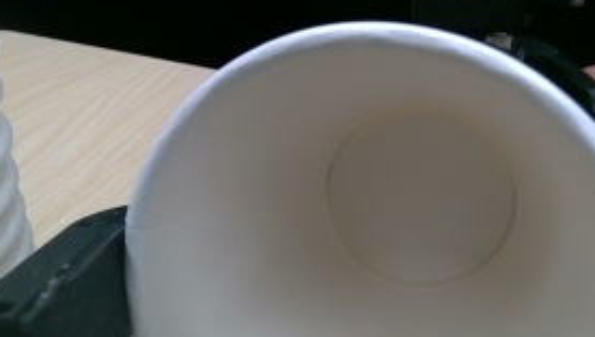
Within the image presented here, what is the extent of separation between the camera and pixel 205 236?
0.081 metres

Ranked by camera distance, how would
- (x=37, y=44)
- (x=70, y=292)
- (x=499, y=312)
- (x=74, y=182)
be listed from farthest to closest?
(x=37, y=44)
(x=74, y=182)
(x=499, y=312)
(x=70, y=292)

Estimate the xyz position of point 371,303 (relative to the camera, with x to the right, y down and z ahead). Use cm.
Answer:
(1.6, 2.9, 9.9)

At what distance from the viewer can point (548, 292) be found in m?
0.073

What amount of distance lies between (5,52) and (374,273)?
0.552 m

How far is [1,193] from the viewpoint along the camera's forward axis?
13.4cm

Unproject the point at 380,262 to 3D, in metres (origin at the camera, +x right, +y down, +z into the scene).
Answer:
(0.019, 0.022, 0.107)

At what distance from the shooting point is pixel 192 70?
523 mm

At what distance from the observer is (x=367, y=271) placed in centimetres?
10.7

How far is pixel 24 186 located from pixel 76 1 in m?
0.575

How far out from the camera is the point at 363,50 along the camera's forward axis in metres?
0.062

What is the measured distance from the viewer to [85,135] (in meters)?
0.373

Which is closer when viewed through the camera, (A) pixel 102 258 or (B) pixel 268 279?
(A) pixel 102 258

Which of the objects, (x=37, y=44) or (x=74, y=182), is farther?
(x=37, y=44)

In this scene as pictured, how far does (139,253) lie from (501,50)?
0.176 metres

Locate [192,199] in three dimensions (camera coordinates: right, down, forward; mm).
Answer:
(-17, 5, 76)

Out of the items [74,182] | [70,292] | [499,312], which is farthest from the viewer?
[74,182]

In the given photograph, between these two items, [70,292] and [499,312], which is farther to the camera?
[499,312]

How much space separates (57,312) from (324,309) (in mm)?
51

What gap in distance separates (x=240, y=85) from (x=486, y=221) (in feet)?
0.189

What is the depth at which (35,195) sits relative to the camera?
29.8cm

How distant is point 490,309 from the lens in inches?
3.36

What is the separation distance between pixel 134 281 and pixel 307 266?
3.7cm
